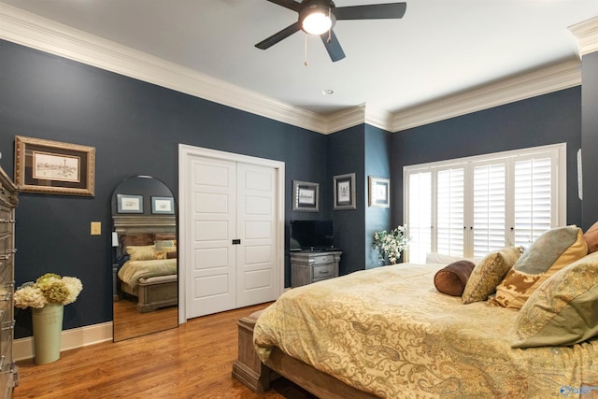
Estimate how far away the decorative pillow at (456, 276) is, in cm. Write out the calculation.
Edge pixels: (465, 259), (449, 295)
Real span ≈ 23.8 cm
Span in the image = √((465 − 449)² + (295 − 259)²) = 39 px
Focal length ≈ 300 px
Distance from the camera = focal length × real span / span in the image = 300 × 23.8 / 39 = 183.1 cm
